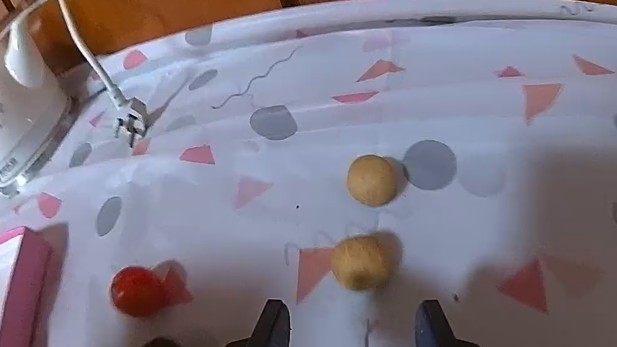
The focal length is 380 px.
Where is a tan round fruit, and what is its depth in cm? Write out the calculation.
Location: (371, 182)
Endpoints: (372, 155), (372, 206)
Size in pixels = 206 − 155 = 51 px
True size ≈ 2.6 cm
Depth = focal length × true size ÷ size in pixels = 380 × 2.6 ÷ 51 = 19.4 cm
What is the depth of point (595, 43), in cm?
24.1
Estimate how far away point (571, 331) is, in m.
0.144
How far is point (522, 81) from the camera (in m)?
0.193
